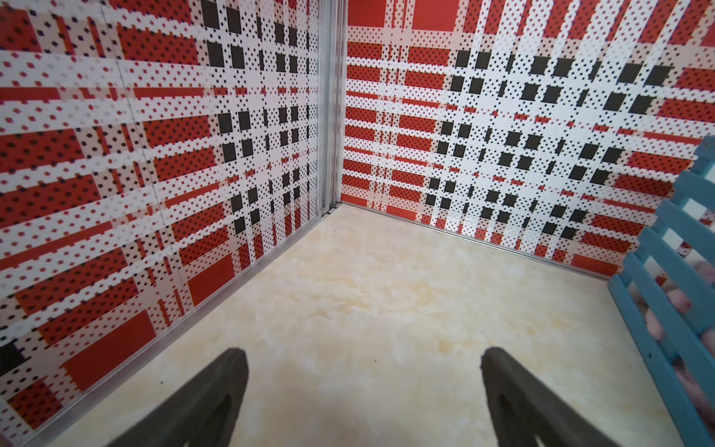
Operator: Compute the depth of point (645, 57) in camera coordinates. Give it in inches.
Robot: 12.9 in
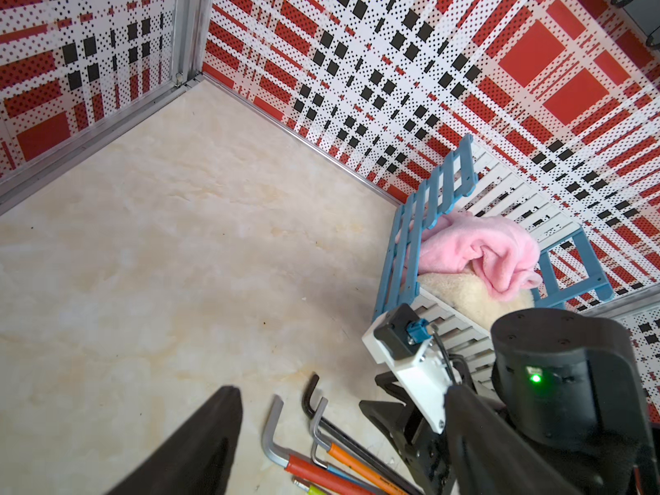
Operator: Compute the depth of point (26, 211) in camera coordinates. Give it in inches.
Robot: 11.9 in
